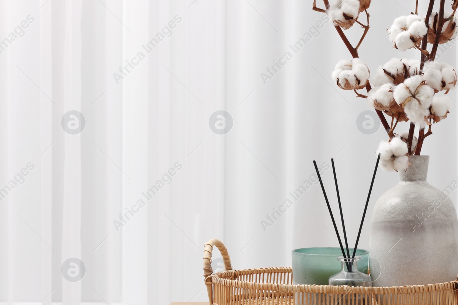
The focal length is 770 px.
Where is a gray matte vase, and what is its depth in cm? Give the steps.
Location: (413, 232)
Edges: (411, 284), (418, 155)
Size in the image = √((418 - 411)² + (284 - 155)²) = 129 px
Real size ≈ 18.8 cm
Distance = focal length × real size / size in the image = 770 × 18.8 / 129 = 112.2 cm
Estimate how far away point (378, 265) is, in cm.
113.4
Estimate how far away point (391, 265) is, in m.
1.124
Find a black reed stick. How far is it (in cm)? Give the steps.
Location: (366, 205)
Edges: (352, 257), (379, 153)
Size in the image = √((379 - 352)² + (257 - 153)²) = 107 px
Real size ≈ 15.9 cm
Distance = focal length × real size / size in the image = 770 × 15.9 / 107 = 114.4 cm
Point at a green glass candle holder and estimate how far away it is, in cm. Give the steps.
Location: (320, 268)
Edges: (293, 280), (365, 250)
Size in the image = √((365 - 293)² + (280 - 250)²) = 78 px
Real size ≈ 11.7 cm
Distance = focal length × real size / size in the image = 770 × 11.7 / 78 = 115.5 cm
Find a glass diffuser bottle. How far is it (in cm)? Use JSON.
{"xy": [349, 280], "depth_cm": 109.2}
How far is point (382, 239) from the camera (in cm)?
113.4
